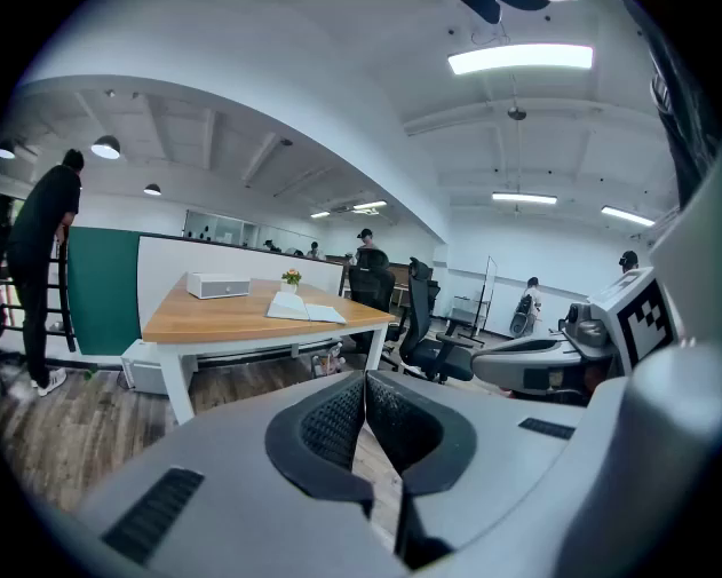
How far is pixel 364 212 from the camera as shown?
200.24 inches

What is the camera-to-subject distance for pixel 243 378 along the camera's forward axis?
3.712 feet

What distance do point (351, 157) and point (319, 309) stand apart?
6.214ft

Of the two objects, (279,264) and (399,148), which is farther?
(399,148)

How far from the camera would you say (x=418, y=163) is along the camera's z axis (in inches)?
107.55

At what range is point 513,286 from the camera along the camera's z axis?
11.384ft

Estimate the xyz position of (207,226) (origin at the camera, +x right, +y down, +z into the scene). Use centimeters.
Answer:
(-471.3, -192.8, 411.2)

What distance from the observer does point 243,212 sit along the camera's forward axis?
15.401 feet

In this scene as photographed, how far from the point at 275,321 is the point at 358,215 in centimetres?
589.2

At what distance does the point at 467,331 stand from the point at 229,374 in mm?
4467

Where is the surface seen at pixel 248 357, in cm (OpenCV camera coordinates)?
(-101.4, 62.4, 135.1)

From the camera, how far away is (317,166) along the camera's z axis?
3.819 metres

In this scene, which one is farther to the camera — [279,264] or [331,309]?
[279,264]

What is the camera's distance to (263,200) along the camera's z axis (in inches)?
198.03

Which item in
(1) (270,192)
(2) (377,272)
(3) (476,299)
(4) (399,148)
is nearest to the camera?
(2) (377,272)

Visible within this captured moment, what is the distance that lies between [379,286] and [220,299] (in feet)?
3.635

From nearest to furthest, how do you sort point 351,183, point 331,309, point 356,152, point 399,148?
1. point 331,309
2. point 356,152
3. point 399,148
4. point 351,183

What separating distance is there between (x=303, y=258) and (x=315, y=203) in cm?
514.0

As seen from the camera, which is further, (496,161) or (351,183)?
(351,183)

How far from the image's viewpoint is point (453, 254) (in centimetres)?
432.7

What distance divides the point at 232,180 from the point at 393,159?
5.119 metres

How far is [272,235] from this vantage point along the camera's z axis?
5230 mm

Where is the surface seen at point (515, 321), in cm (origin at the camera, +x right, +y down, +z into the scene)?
(365.4, 76.8, 326.2)
